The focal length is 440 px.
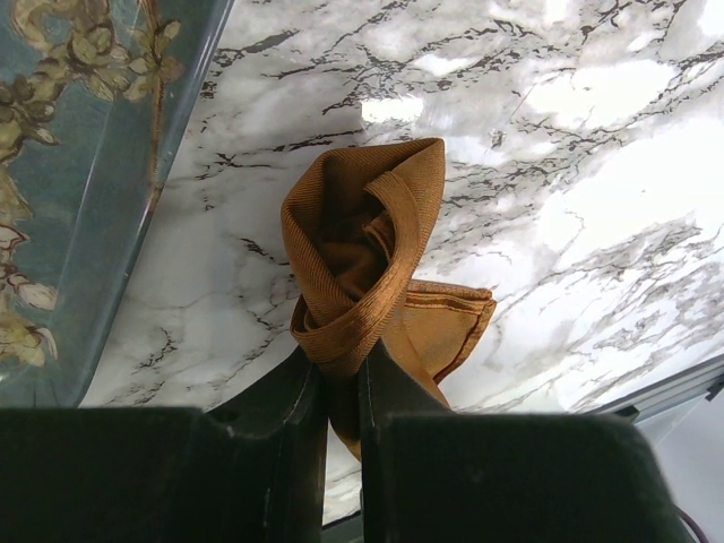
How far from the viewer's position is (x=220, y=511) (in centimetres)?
4.6

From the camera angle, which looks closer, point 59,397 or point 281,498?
point 281,498

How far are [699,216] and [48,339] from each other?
328 mm

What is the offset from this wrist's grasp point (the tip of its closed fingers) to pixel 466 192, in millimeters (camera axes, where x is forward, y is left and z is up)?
(17, -44, 50)

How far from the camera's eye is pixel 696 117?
0.200m

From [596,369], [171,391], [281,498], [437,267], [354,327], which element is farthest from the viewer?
[596,369]

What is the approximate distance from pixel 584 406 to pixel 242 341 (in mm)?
356

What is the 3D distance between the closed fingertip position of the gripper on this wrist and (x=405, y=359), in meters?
0.048

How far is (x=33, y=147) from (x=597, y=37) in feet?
0.548

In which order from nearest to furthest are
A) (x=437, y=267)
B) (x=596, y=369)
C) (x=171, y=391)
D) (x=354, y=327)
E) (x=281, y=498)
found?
(x=281, y=498), (x=354, y=327), (x=171, y=391), (x=437, y=267), (x=596, y=369)

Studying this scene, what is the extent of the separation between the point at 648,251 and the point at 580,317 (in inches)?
2.17

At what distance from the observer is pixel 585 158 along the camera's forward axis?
0.184 m

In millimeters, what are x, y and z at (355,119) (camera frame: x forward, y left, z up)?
(127, 3, 45)

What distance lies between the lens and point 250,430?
0.064 meters

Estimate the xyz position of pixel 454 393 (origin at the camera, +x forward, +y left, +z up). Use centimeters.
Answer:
(26.6, -5.4, -7.0)

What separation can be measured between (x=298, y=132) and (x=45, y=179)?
6.1cm

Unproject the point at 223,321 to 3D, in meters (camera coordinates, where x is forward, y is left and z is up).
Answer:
(0.153, 0.049, -0.016)

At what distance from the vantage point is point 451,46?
127 mm

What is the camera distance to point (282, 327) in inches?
6.59

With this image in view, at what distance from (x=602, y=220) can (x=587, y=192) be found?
0.092ft

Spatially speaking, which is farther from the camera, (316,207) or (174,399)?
(174,399)

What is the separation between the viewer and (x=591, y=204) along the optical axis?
206 millimetres

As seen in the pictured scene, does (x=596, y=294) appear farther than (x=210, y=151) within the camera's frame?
Yes

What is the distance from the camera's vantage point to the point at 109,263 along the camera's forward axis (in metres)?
0.105

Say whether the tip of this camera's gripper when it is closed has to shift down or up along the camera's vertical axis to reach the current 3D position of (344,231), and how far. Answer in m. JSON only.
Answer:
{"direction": "up", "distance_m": 0.032}

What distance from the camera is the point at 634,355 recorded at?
1.231 feet

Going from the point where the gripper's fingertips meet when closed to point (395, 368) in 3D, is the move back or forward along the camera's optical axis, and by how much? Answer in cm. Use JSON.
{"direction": "back", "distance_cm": 4.7}
